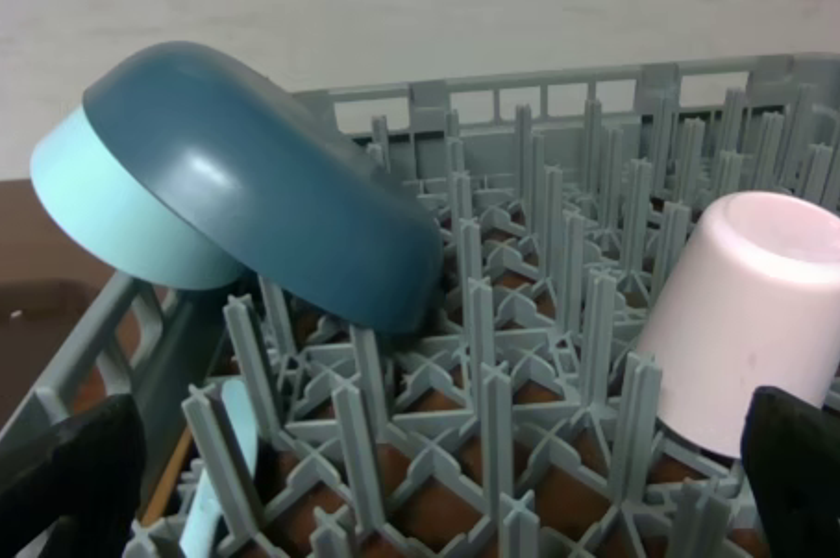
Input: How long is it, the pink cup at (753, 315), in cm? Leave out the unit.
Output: 10.4
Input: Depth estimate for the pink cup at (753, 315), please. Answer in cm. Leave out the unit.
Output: 20.6
